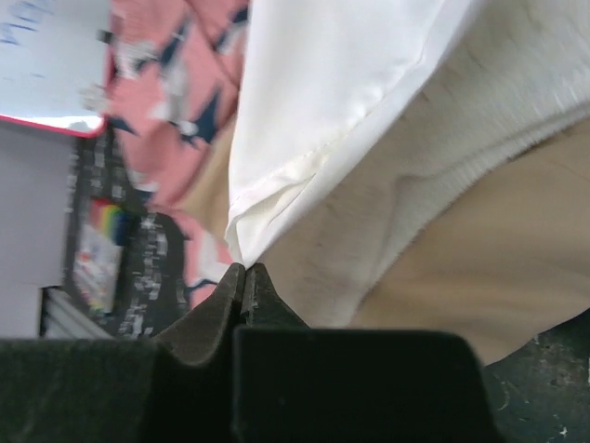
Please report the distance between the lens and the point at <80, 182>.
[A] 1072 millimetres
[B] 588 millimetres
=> [B] 588 millimetres
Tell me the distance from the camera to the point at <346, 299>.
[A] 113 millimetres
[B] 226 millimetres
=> [B] 226 millimetres
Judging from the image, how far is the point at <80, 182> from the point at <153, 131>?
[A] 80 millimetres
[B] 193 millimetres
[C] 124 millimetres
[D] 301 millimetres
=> [D] 301 millimetres
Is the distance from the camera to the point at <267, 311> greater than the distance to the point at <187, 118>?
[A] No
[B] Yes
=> [A] No
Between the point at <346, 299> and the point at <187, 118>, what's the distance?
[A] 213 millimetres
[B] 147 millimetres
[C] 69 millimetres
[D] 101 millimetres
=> [A] 213 millimetres
